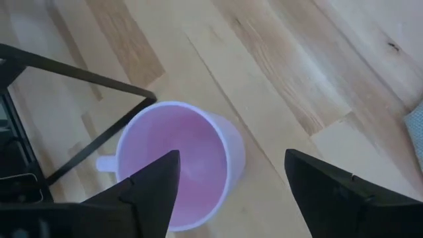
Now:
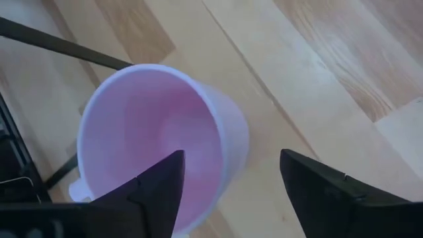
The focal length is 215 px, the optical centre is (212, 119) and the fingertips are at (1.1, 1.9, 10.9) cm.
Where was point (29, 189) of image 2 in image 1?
[33, 184]
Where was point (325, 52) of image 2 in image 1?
[276, 81]
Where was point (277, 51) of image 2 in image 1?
[242, 78]
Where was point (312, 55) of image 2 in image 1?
[267, 83]
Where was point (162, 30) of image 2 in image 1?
[155, 57]
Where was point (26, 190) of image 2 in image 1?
[31, 185]
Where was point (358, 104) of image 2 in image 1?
[299, 121]
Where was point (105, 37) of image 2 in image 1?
[109, 60]
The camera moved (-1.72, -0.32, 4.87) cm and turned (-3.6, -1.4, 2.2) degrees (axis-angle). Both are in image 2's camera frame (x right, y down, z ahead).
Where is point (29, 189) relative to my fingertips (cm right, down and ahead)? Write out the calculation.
Same point in image 1: (33, 184)
Lens distortion: small
Corrected for the turn = (33, 184) rotated by (3.6, 1.4, -2.2) degrees = (47, 175)
Shift in x = 47 − 29 = 18 px
Pixels from centre = 47 − 212 = -165 px
Depth = (focal length × move right − pixels from centre × move ahead) / shift = (215 × (-1.72) − (-165) × 4.87) / 18 = (-369.8 − (-803.55)) / 18 = 433.75 / 18 = 24.1 cm
Right of the camera ≈ -20.8 cm
Down from the camera ≈ 7.9 cm
Offset = (right, down, depth) − fingertips = (-20.8, 7.9, 24.1) − (1.1, 1.9, 10.9) = (-21.9, 6.0, 13.2) cm
Would closing now pinch that exact spot? no
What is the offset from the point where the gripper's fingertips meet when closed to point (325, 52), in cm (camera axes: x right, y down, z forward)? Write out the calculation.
Same point in image 1: (276, 81)
Lens distortion: small
Corrected for the turn = (276, 81) rotated by (3.6, 1.4, -2.2) degrees = (281, 64)
Shift in x = 281 − 325 = -44 px
Pixels from centre = 281 − 212 = 69 px
Depth = (focal length × move right − pixels from centre × move ahead) / shift = (215 × (-1.72) − 69 × 4.87) / (-44) = (-369.8 − 336.03) / (-44) = -705.83 / (-44) = 16.0 cm
Right of the camera = (x − centre x) × depth / focal length = (325 − 212) × 16.0 / 215 = 8.4 cm
Down from the camera = (y − centre y) × depth / focal length = (52 − 119) × 16.0 / 215 = -5.0 cm
Offset = (right, down, depth) − fingertips = (8.4, -5.0, 16.0) − (1.1, 1.9, 10.9) = (7.3, -6.9, 5.1) cm
Would closing now pinch that exact spot? no
